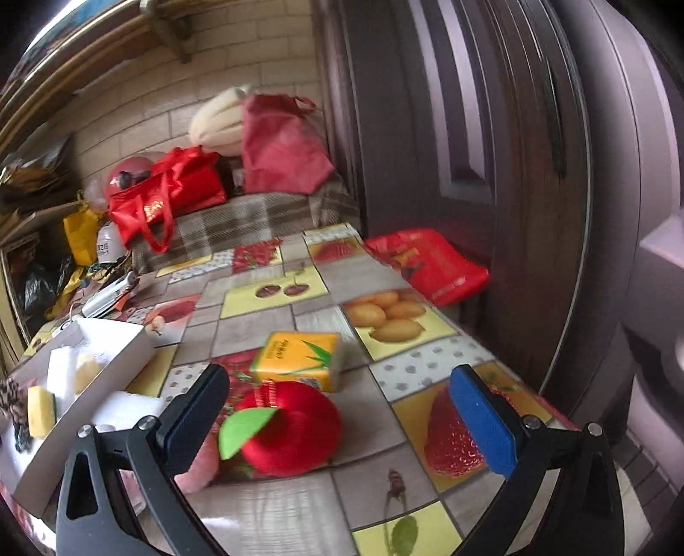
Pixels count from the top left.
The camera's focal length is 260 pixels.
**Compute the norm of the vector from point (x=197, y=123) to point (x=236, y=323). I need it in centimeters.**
Roughly 72.4 centimeters.

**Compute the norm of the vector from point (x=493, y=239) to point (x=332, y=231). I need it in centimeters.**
Roughly 36.1 centimeters.

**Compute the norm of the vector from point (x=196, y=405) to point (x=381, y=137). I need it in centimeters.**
Roughly 78.0 centimeters.

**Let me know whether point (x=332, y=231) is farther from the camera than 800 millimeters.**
No.

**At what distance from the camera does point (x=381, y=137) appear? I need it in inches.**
Roughly 26.2 inches.

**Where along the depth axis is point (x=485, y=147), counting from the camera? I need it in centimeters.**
Roughly 43.2 centimeters.

